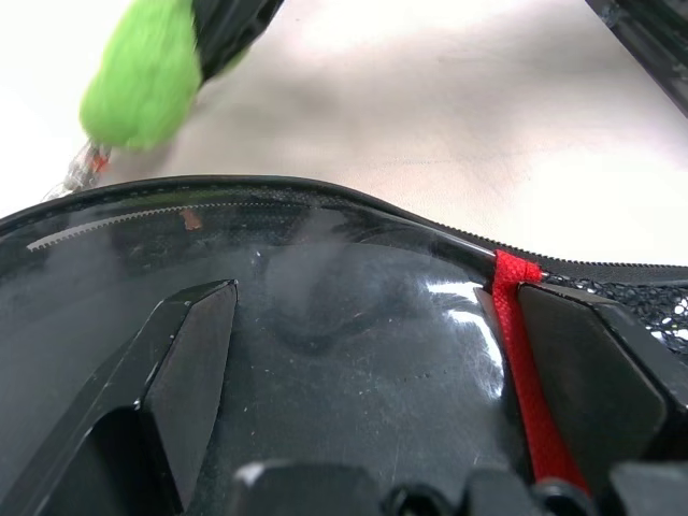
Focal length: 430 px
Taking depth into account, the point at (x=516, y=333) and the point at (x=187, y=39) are 117 mm apart.
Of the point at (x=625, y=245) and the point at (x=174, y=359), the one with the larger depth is the point at (x=625, y=245).
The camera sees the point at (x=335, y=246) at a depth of 116 mm.
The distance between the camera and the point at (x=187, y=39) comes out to 117 mm.
